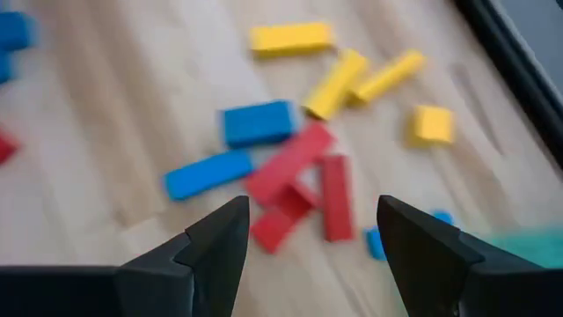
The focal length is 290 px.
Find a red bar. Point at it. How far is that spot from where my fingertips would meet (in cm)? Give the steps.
Where the fingertips would meet: pixel (314, 209), depth ≈ 10.9 cm
Red bar: pixel (303, 149), depth ≈ 25.7 cm
Ahead = object depth - fingertip depth = 25.7 - 10.9 = 14.8 cm
Right of the fingertips ≈ 0.5 cm
Down from the fingertips ≈ -2.9 cm
Total distance = √(ahead² + right² + down²) = √(14.8² + 0.5² + (-2.9)²) = 15.1 cm
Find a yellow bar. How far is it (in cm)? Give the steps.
Position in the image: (325, 100)
Edge pixels: (325, 76), (347, 92)
Size in the image = √((347 - 325)² + (92 - 76)²) = 27 px
Actual size ≈ 2.6 cm
Distance from the camera = focal length · actual size / size in the image = 290 · 2.6 / 27 = 27.9 cm
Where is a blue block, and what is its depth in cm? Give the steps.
Position in the image: (227, 166)
Edge pixels: (166, 189), (250, 157)
Size in the image = √((250 - 166)² + (189 - 157)²) = 90 px
Actual size ≈ 7.8 cm
Distance from the camera = focal length · actual size / size in the image = 290 · 7.8 / 90 = 25.1 cm
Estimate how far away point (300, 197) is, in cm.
25.4
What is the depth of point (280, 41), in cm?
27.7
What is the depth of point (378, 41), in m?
0.300
